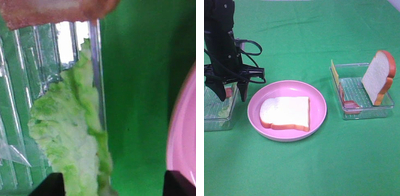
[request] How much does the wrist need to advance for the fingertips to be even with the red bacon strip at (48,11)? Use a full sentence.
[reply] Measured along the approach axis, the fingertips are short of the red bacon strip at (48,11) by 5.9cm.
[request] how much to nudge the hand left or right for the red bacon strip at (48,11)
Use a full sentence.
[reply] The left/right gap between the gripper fingers and the red bacon strip at (48,11) measures 3.4cm to the left.
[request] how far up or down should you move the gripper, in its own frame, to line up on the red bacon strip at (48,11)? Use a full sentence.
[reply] Relative to where the jaws point in the wrist view, the red bacon strip at (48,11) is 7.5cm up.
